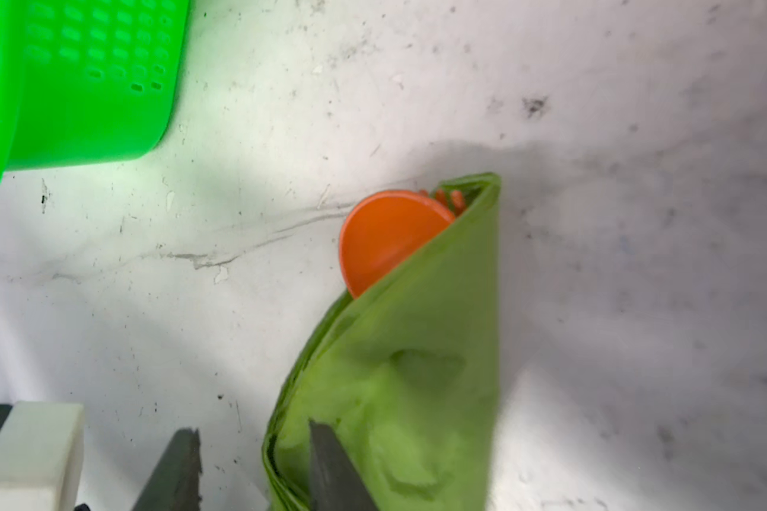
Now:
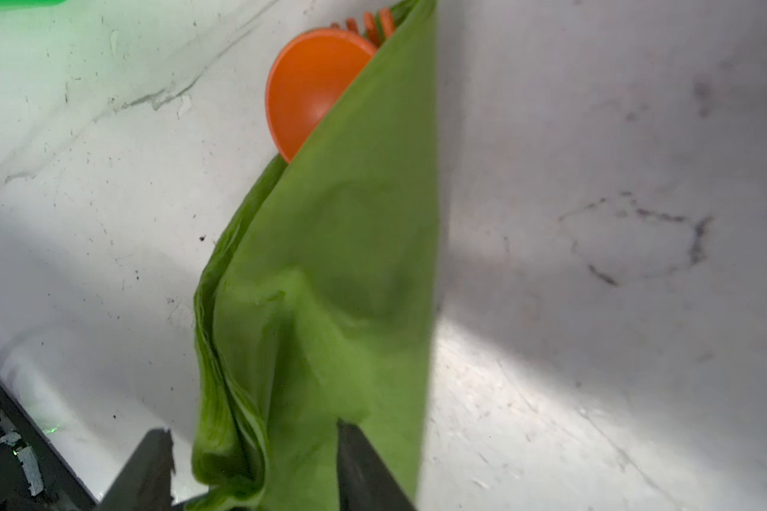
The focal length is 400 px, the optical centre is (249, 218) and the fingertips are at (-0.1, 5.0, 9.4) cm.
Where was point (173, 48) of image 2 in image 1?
[219, 225]
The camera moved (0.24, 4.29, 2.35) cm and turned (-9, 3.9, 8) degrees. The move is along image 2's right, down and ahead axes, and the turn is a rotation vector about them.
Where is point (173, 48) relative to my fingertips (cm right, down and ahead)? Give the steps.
Same point in image 1: (219, 225)
Lens distortion: small, but non-square pixels can throw off triangulation
Depth by eye: about 16.9 cm
Right of the camera: about -3.2 cm
Down from the camera: about -6.7 cm
From the fingertips = (right, down, depth) - fingertips = (-3.2, -6.7, 16.9) - (-0.1, 5.0, 9.4) = (-3.1, -11.7, 7.5) cm
Would closing now pinch that exact spot? no
